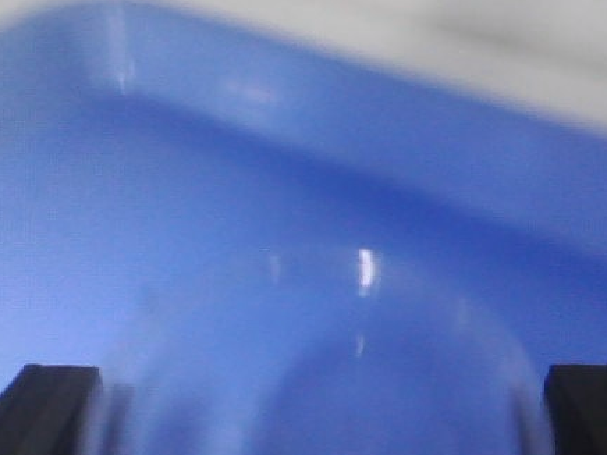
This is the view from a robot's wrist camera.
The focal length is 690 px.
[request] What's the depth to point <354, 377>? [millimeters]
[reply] 190 millimeters
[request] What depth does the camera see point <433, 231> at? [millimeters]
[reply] 249 millimeters
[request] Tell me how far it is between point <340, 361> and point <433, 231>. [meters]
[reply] 0.08 meters
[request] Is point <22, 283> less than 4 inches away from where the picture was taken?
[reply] no
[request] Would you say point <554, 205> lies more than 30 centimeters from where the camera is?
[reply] no
